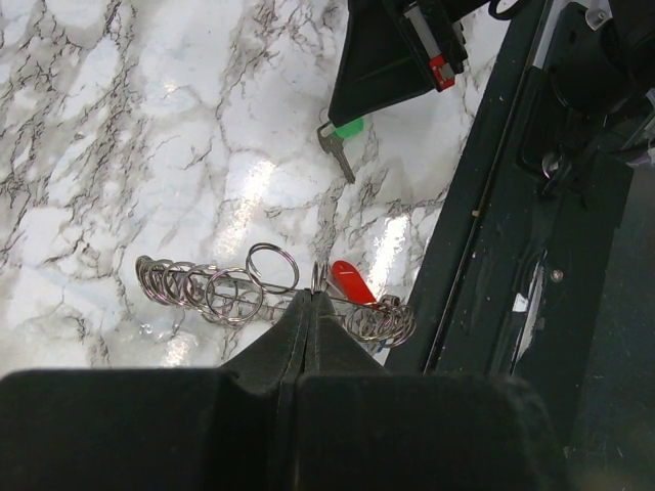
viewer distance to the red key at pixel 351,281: 12in
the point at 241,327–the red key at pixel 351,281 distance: 3in
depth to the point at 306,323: 4in
